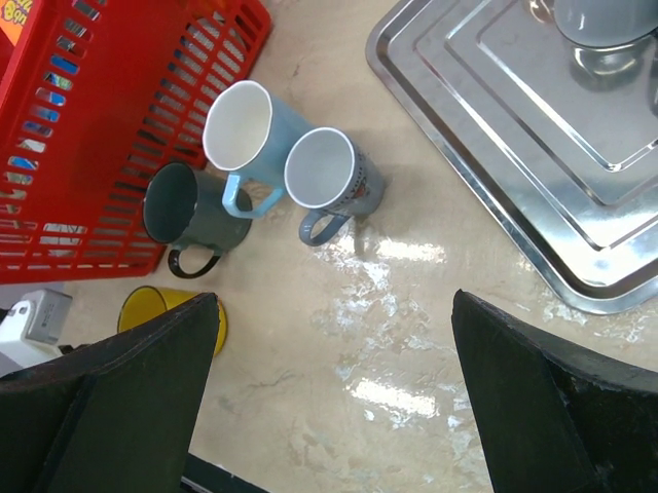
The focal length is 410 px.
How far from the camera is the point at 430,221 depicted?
36.9 centimetres

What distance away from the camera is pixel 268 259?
45.8 cm

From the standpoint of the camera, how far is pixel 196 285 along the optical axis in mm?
512

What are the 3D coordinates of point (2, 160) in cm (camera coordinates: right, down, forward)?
(-28.4, -7.8, 33.9)

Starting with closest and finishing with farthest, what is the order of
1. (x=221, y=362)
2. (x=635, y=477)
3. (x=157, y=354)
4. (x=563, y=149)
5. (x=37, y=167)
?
(x=635, y=477) < (x=157, y=354) < (x=563, y=149) < (x=37, y=167) < (x=221, y=362)

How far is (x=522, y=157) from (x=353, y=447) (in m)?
0.300

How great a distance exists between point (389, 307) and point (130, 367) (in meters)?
0.307

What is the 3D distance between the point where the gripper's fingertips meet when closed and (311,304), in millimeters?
276

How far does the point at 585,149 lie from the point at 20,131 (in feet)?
1.527

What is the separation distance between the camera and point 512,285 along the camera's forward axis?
327mm

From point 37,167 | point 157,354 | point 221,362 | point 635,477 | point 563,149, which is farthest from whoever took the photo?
point 221,362

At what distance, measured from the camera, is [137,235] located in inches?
19.62

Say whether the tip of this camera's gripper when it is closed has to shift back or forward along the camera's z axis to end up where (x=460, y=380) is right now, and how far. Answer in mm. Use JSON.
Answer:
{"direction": "forward", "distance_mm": 188}

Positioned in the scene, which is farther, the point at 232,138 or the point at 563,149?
the point at 232,138

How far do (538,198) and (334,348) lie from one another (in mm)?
229

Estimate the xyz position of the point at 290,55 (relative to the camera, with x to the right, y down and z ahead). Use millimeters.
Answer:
(-56, -237, 483)

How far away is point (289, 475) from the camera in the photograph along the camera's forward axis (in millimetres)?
408

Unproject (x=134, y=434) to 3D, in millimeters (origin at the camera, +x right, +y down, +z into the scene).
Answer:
(-45, 40, 89)

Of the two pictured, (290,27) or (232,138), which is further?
(290,27)

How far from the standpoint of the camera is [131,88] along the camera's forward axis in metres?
0.400

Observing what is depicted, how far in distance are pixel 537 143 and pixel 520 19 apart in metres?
0.117

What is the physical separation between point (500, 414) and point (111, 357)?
0.095 m

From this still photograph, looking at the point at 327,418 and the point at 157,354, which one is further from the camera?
the point at 327,418

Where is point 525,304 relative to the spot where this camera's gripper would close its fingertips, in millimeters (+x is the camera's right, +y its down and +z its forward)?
(152, 23, 171)

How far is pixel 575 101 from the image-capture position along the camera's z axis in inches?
12.65

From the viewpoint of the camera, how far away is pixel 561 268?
30.6 cm

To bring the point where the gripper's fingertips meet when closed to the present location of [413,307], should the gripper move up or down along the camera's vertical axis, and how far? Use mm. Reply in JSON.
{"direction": "down", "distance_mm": 32}
